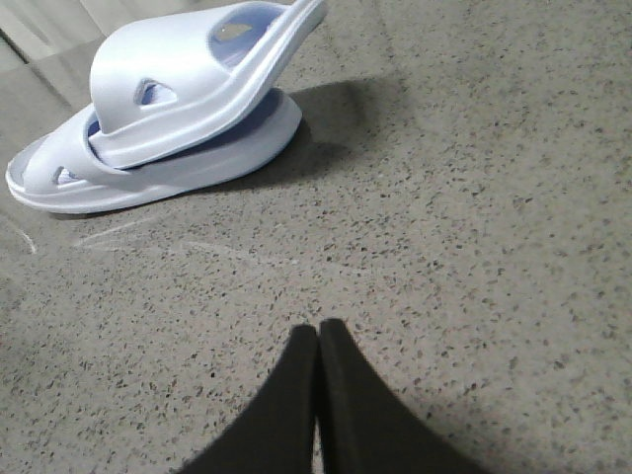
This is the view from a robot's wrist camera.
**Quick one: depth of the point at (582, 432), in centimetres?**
The point at (582, 432) sits about 13.9 centimetres away.

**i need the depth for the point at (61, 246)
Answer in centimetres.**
I'd say 34.5 centimetres.

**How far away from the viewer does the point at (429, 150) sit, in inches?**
It's 9.9 inches away.

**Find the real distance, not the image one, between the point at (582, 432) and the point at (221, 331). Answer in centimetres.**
~14.8 centimetres

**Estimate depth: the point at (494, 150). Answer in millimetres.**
The depth is 231 millimetres.

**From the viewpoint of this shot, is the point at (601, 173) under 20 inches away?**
Yes

